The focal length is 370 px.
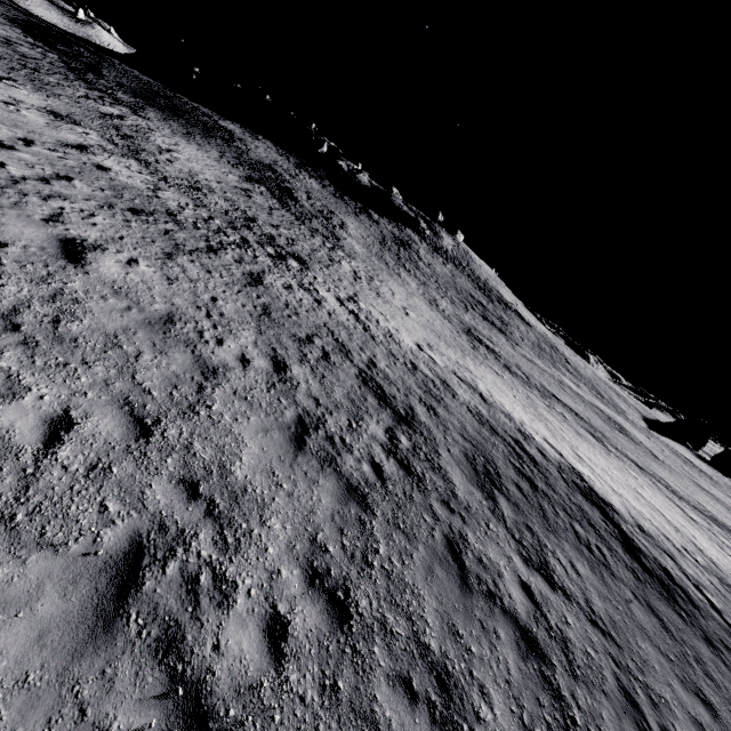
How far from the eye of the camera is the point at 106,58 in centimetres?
4900

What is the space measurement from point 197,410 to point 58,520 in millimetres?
2733

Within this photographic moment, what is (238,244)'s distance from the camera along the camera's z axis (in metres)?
17.2

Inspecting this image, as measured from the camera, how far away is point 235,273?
13562 millimetres

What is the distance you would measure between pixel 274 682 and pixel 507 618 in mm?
4735

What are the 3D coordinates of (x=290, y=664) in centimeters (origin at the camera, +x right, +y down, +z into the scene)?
(-92, 366, 448)

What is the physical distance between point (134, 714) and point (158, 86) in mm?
68786

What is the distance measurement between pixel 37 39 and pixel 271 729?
63091 millimetres

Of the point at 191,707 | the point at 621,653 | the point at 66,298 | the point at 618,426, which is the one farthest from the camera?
the point at 618,426

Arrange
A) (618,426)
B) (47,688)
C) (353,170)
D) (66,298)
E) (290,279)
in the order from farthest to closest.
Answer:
(353,170)
(618,426)
(290,279)
(66,298)
(47,688)

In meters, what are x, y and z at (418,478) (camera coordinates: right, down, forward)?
(1.31, 2.78, 9.04)

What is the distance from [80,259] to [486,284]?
7250 centimetres

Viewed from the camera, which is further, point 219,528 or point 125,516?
point 219,528

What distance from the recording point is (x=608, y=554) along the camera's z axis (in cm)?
1118

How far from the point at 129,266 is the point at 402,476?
347 inches

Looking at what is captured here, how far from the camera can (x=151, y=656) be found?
3844 mm

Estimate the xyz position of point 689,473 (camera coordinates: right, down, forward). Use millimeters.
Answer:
(38012, 12671, 42906)

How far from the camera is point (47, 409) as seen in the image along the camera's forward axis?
526 centimetres

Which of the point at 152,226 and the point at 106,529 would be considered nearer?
the point at 106,529

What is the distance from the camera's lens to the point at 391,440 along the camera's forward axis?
9797mm

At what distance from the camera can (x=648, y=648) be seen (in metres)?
8.53

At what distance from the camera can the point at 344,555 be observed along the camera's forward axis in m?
6.09

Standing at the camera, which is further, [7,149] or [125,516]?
[7,149]
